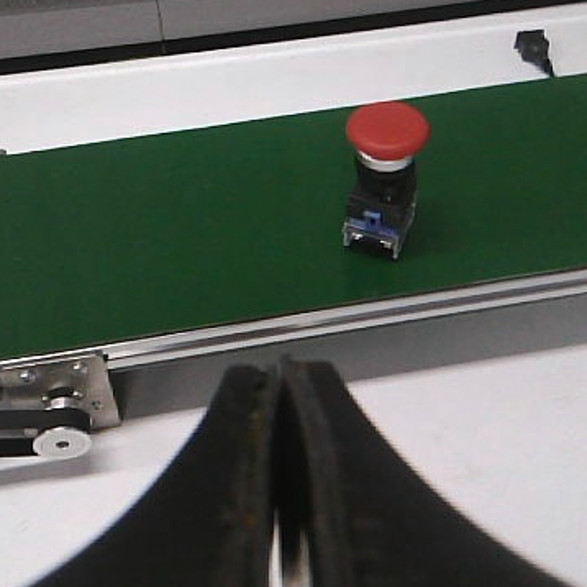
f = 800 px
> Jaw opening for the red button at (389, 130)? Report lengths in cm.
approximately 3.7 cm
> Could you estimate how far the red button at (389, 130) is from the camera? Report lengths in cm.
approximately 36.2 cm
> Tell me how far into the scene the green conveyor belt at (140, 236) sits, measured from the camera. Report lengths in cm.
approximately 43.0 cm
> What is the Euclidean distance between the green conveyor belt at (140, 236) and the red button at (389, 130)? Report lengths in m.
approximately 0.150 m
